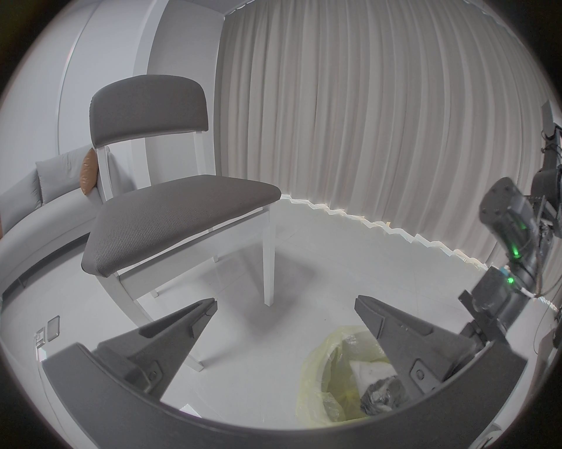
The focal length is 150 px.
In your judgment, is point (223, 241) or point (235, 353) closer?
point (223, 241)

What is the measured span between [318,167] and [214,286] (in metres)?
1.245

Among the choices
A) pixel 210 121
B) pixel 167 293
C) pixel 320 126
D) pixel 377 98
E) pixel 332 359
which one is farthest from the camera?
pixel 210 121

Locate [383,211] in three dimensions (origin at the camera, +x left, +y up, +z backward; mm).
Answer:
(-893, 119, -1171)

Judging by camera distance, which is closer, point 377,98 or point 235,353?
point 235,353

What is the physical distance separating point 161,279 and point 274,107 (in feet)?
5.741

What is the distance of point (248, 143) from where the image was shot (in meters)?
1.624

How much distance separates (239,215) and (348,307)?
561mm

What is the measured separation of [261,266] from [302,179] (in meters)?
1.045

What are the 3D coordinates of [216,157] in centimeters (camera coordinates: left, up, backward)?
(95.6, 100.9, -204.2)

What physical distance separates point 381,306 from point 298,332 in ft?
1.627

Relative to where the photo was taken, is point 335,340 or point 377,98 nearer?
point 335,340

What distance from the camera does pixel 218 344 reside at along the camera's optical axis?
0.384 meters

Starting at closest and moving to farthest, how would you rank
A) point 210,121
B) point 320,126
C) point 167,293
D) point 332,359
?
point 332,359, point 167,293, point 320,126, point 210,121

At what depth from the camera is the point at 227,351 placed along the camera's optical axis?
36.9 centimetres

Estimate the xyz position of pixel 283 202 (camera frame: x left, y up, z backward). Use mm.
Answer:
(-29, 237, -1571)

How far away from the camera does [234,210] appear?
0.238m

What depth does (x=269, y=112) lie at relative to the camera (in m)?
1.371

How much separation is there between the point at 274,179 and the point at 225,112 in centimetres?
119.8

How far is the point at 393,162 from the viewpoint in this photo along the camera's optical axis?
969 mm

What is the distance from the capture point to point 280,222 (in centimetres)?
116.2

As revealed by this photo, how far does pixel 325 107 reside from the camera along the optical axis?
1076 millimetres

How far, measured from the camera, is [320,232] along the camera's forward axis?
1.055m
